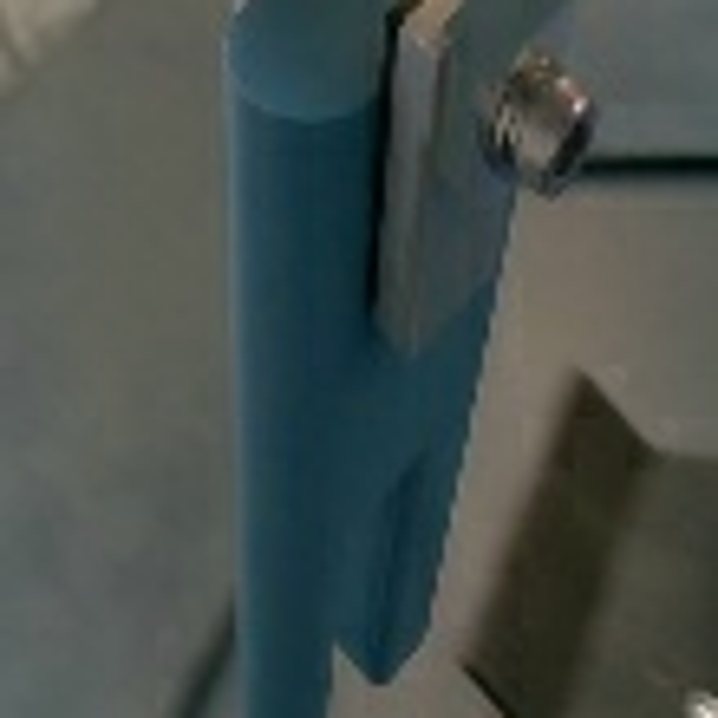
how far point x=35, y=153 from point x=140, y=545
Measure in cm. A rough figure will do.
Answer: 16
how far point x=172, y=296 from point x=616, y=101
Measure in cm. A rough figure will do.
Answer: 26
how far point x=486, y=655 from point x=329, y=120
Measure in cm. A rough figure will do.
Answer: 25
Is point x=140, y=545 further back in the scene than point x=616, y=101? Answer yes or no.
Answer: no
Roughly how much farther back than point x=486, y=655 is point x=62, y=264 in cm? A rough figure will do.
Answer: 12
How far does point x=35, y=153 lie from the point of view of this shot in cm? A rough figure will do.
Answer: 49
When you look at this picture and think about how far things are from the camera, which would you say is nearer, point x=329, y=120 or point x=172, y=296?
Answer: point x=329, y=120
